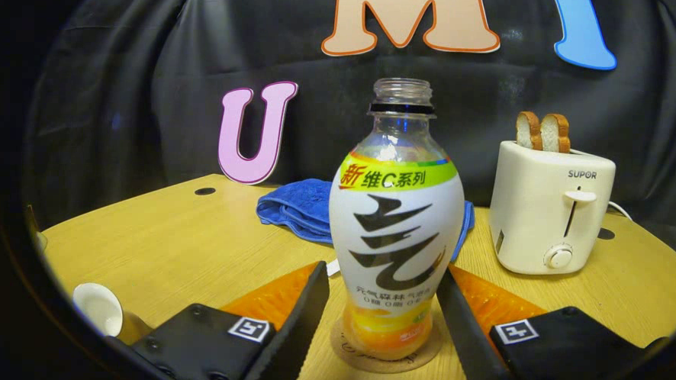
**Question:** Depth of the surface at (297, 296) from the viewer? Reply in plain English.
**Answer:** It's roughly 11.3 centimetres from the lens.

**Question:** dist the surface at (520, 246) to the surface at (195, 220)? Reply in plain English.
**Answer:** I'd say 56.3 centimetres.

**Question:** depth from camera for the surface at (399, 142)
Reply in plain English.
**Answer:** 9.3 centimetres or so.

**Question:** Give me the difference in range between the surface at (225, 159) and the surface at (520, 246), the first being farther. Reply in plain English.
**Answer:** Looks like 49.5 centimetres.

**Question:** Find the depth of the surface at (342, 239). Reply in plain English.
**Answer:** I'd estimate 10.2 centimetres.

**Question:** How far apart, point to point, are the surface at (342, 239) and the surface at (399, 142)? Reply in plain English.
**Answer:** About 5.1 centimetres apart.

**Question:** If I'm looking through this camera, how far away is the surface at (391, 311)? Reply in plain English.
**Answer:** Its depth is about 11.1 centimetres.

